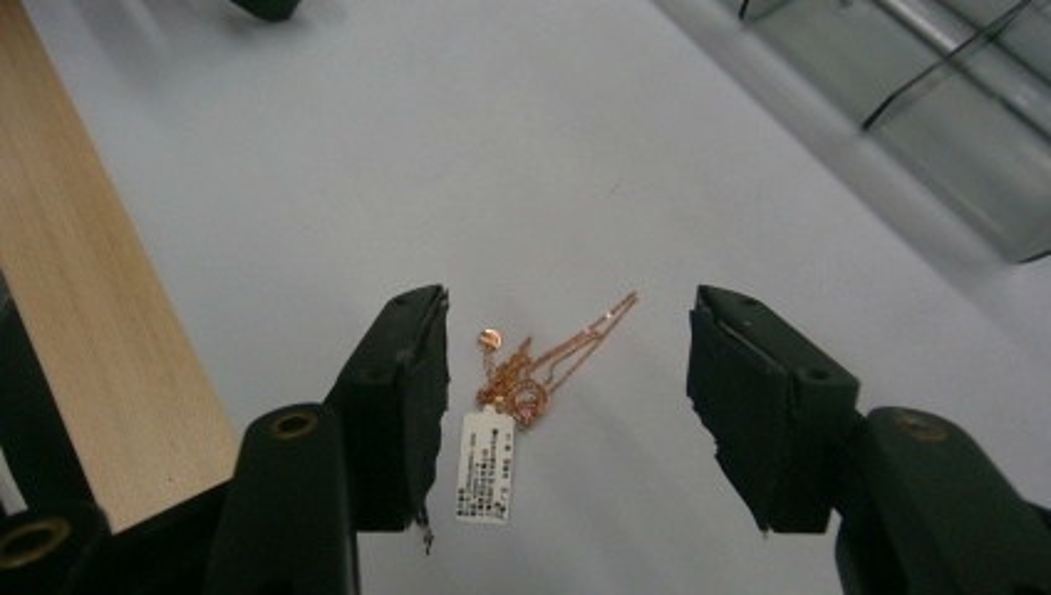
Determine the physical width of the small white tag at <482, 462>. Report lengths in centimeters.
1.5 cm
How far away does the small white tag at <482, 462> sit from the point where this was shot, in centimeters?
15.8 cm
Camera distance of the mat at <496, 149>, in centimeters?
19.1 cm
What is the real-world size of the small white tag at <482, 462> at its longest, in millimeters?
33 mm
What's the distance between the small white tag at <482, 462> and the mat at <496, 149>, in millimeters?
106 mm
